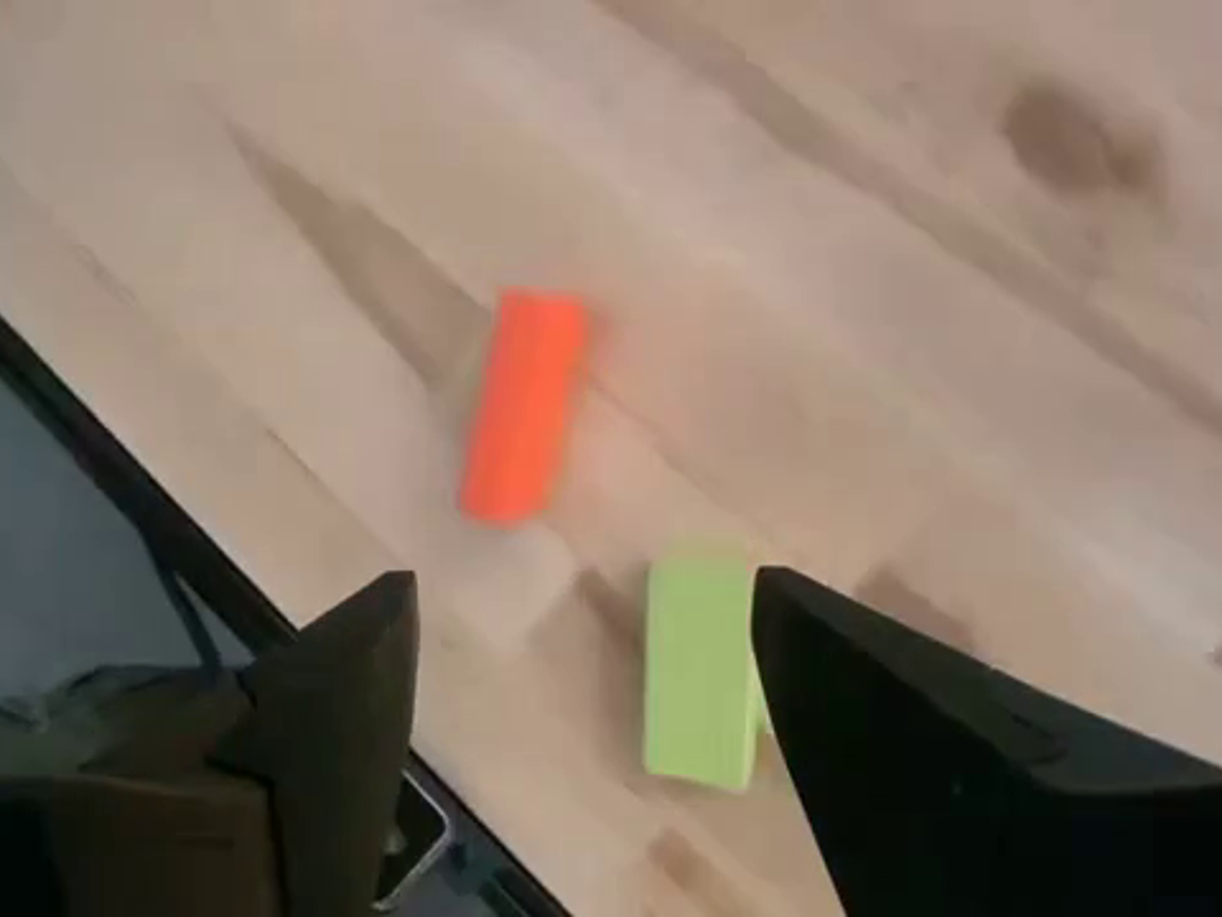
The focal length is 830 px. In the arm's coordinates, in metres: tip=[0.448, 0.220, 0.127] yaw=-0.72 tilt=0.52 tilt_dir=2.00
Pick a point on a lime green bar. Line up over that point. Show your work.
Lime green bar: at (698, 668)
Spot straight below the gripper: (777, 464)
Gap right in the picture ~ -0.015 m
Gap up in the picture ~ -0.054 m
Picture right, in the arm's axes = (cos(yaw), sin(yaw)) = (cos(-0.72), sin(-0.72)) = (0.752, -0.659)
Picture up, in the arm's axes = (-sin(yaw), cos(yaw)) = (0.659, 0.752)
Move = gap right * picture right + gap up * picture up = -0.015 * (0.752, -0.659) + (-0.054) * (0.659, 0.752) = (-0.047, -0.031) m
Target = tip + move = (0.448, 0.220) + (-0.047, -0.031) = (0.401, 0.189) m
Length of the move = sqrt((-0.047)**2 + (-0.031)**2) = 0.056 m
Lined up before the move (within 0.02 m)? 0.056 >= 0.02, so no
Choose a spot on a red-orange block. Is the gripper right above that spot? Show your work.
Red-orange block: at (523, 403)
Spot straight below the gripper: (777, 464)
Gap right in the picture ~ -0.059 m
Gap up in the picture ~ 0.016 m
Picture right, in the arm's axes = (cos(yaw), sin(yaw)) = (cos(-0.72), sin(-0.72)) = (0.752, -0.659)
Picture up, in the arm's axes = (-sin(yaw), cos(yaw)) = (0.659, 0.752)
Move = gap right * picture right + gap up * picture up = -0.059 * (0.752, -0.659) + 0.016 * (0.659, 0.752) = (-0.034, 0.051) m
Target = tip + move = (0.448, 0.220) + (-0.034, 0.051) = (0.414, 0.271) m
Length of the move = sqrt((-0.034)**2 + 0.051**2) = 0.061 m
Lined up (within 0.02 m)? 0.061 >= 0.02, so no
